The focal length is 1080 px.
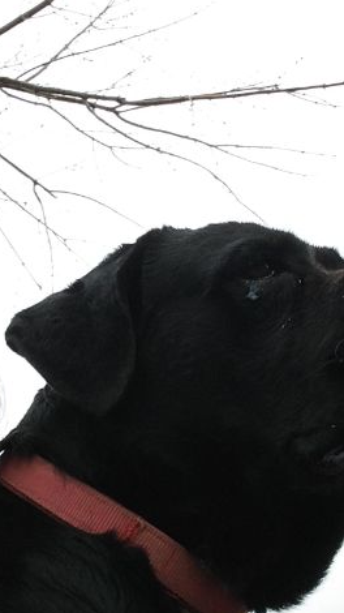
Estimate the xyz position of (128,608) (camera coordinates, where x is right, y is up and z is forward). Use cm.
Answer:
(-9, -63, 222)

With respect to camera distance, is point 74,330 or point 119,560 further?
point 74,330

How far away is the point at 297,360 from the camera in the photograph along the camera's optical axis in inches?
105

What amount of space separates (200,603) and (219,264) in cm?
90

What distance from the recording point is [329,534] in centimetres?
277

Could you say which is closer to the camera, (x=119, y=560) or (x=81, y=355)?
(x=119, y=560)

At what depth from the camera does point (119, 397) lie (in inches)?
103

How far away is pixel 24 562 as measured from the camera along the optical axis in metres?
2.26

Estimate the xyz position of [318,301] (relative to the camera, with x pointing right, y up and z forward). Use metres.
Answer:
(0.37, 0.01, 2.78)

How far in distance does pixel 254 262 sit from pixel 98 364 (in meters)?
0.51

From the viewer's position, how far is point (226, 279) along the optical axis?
286 cm

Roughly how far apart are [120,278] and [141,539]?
844 millimetres

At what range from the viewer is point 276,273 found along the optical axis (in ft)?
9.49

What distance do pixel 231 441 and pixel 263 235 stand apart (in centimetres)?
60

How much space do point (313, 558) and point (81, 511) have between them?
716 mm

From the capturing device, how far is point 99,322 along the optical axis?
2.85 metres

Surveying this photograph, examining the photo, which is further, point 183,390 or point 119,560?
point 183,390

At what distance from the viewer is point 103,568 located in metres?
2.28

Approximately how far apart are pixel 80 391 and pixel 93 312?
0.33 metres

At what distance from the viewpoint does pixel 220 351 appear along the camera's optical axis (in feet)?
9.06

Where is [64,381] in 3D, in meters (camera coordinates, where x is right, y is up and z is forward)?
(-0.26, -0.18, 2.65)
